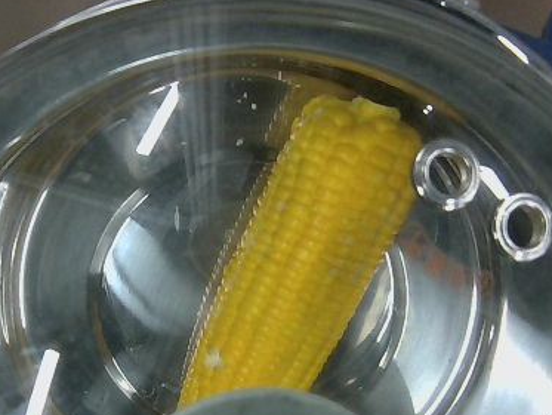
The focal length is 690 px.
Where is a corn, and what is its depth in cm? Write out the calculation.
Position in the image: (336, 197)
Edges: (241, 234), (362, 294)
Span in the image = sqrt((362 - 241)^2 + (294 - 234)^2) = 135 px
Physical span ≈ 4.7 cm
Distance from the camera = focal length * physical span / span in the image = 690 * 4.7 / 135 = 24.0 cm
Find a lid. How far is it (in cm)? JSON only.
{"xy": [5, 311], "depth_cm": 24.9}
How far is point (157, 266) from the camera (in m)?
0.286
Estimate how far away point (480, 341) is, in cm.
26.9
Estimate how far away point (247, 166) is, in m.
0.264
